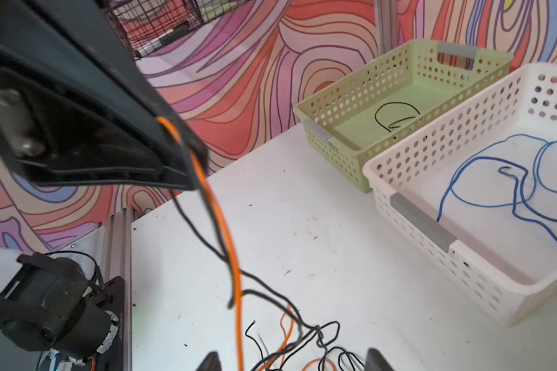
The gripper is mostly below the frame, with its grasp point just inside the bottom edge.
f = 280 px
(1) 10 centimetres forward along the gripper axis — would that still leave it short of the white basket at pixel <498, 254>?
Solution: yes
(2) What lateral offset separates the grey strip at pixel <426, 223> from the gripper's fingertips? No need to be exact. Spell it out.
Solution: right by fourteen centimetres
(3) Should you shift left or right to be lined up with the white basket at pixel <498, 254>?
Solution: right
